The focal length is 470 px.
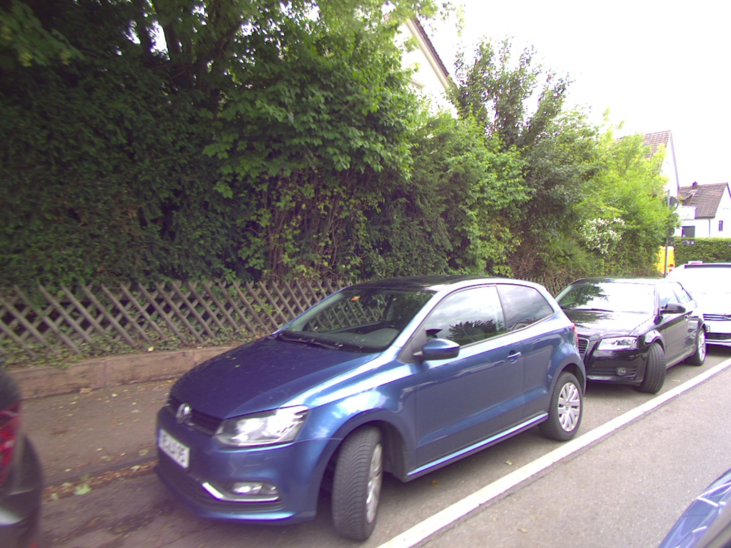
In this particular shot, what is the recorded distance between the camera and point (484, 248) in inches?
385

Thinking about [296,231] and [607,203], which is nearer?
[296,231]

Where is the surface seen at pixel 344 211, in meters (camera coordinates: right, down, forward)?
(-0.32, -0.91, 6.92)

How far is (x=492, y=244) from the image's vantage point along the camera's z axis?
399 inches

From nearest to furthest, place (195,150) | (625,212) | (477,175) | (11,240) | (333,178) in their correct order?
1. (11,240)
2. (195,150)
3. (333,178)
4. (477,175)
5. (625,212)

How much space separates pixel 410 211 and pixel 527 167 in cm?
343

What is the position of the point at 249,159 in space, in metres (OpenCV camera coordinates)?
(-1.48, -1.39, 5.79)

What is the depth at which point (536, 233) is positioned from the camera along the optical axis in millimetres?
11228

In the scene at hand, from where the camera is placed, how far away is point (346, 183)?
696 cm

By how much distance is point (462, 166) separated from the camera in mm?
8580

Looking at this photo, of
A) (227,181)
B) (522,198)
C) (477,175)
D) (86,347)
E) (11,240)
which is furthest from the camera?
(522,198)

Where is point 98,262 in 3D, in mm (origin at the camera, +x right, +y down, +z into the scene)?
(-2917, -115, 4912)

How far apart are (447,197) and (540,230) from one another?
3.18 meters

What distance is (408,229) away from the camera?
8235mm

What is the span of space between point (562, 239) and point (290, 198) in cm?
929

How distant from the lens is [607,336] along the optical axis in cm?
587

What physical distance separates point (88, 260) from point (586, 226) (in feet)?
43.7

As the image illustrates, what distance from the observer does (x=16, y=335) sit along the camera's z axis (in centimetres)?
444

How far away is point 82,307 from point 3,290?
0.81 meters

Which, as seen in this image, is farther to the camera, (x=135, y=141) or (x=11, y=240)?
(x=135, y=141)

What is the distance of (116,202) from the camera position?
4964 millimetres

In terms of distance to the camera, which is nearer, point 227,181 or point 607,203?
point 227,181

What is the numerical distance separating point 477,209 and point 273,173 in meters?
4.82
